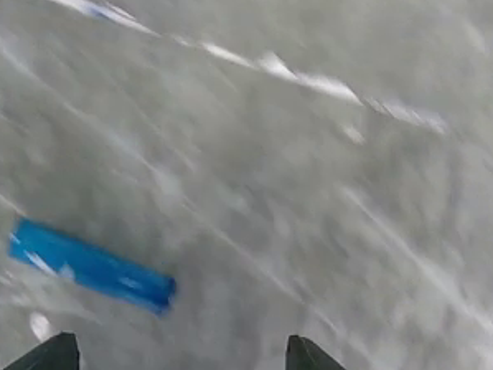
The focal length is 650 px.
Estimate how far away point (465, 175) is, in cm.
15.7
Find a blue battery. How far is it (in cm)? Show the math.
Pixel: (58, 253)
Edges: (11, 234), (170, 300)
Size in the image = √((170 - 11)² + (300 - 234)²) = 172 px
Physical size ≈ 4.4 cm
Distance = focal length × physical size / size in the image = 650 × 4.4 / 172 = 16.6 cm
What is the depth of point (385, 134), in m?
0.152
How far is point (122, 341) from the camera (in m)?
0.182
